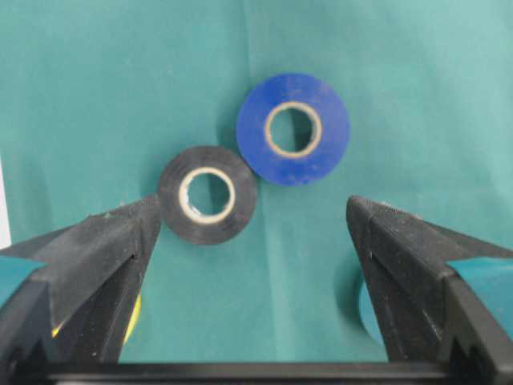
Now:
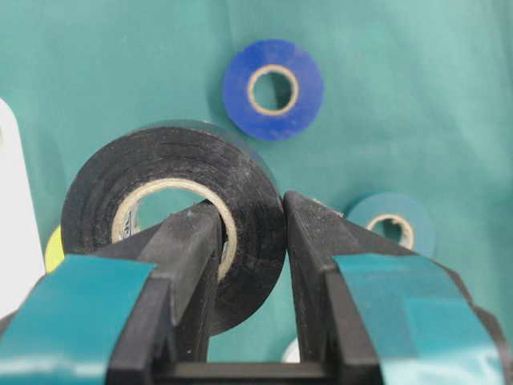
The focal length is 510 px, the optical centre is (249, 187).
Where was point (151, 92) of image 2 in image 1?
[156, 123]
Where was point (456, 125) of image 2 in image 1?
[490, 179]
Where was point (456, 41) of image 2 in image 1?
[496, 87]
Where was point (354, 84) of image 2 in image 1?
[382, 128]
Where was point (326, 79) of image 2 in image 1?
[351, 120]
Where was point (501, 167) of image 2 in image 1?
out of view
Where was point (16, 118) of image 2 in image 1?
out of view
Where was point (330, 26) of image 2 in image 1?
[359, 61]
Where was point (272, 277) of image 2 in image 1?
moved
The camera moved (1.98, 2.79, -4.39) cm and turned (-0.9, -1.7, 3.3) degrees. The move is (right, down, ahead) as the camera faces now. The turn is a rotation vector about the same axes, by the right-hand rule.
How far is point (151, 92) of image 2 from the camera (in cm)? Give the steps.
In image 1: (156, 123)
Lens distortion: small
With the camera's turn undone = (156, 123) rotated by (0.9, 1.7, -3.3) degrees = (168, 120)
Shift in y = 120 − 92 = 28 px
Pixels from centre = 120 − 187 = -67 px
Depth = (focal length × move down − pixels from centre × move ahead) / shift = (510 × 2.79 − (-67) × (-4.39)) / 28 = (1422.9 − 294.13) / 28 = 1128.77 / 28 = 40.3 cm
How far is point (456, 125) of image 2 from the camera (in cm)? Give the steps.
In image 1: (490, 179)
Lens distortion: small
With the camera's turn undone = (490, 179) rotated by (0.9, 1.7, -3.3) degrees = (508, 156)
Shift in x = 508 − 456 = 52 px
Pixels from centre = 508 − 249 = 259 px
Depth = (focal length × move right − pixels from centre × move ahead) / shift = (510 × 1.98 − 259 × (-4.39)) / 52 = (1009.8 − (-1137.01)) / 52 = 2146.81 / 52 = 41.3 cm
